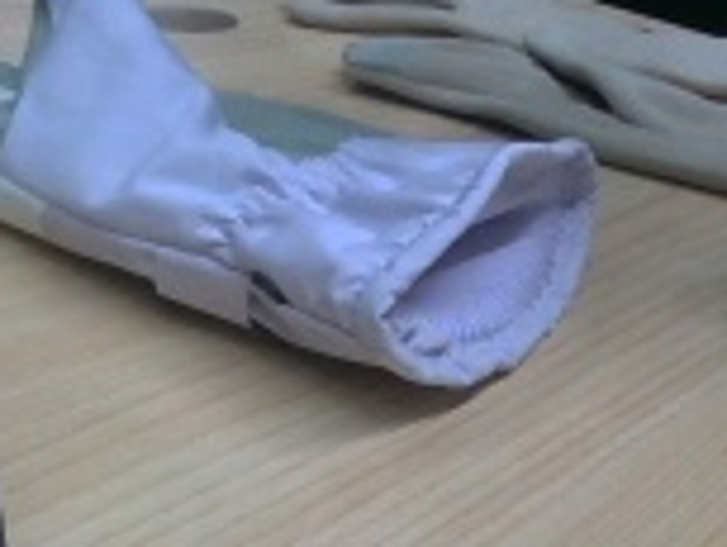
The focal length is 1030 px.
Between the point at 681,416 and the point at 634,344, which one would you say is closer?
the point at 681,416

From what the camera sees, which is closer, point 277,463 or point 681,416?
point 277,463

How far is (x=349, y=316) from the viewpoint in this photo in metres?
0.215

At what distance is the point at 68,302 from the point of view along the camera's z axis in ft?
0.853

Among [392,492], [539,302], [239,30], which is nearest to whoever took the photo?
[392,492]

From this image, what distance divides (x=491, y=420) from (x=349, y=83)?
0.788ft

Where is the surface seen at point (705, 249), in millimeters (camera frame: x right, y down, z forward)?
(109, -7, 326)

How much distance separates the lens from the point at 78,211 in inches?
10.44

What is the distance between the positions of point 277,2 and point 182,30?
0.265 feet

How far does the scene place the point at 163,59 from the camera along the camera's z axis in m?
0.286

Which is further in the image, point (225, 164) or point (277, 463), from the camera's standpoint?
point (225, 164)

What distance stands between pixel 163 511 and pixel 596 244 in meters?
0.177

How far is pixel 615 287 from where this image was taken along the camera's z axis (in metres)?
0.295

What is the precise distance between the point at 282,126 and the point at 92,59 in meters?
0.061

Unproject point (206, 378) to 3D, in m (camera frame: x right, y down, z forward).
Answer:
(-0.036, 0.024, 0.235)

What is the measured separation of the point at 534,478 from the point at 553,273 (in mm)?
74

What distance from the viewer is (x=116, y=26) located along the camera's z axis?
0.290 meters

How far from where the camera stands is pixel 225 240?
0.788 ft

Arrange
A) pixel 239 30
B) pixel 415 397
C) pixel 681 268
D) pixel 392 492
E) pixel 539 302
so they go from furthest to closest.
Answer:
pixel 239 30, pixel 681 268, pixel 539 302, pixel 415 397, pixel 392 492

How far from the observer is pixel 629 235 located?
1.076 feet

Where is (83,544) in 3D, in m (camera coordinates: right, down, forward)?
(-0.050, 0.049, 0.182)

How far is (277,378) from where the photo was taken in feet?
0.779

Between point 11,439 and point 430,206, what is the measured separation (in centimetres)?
10.4
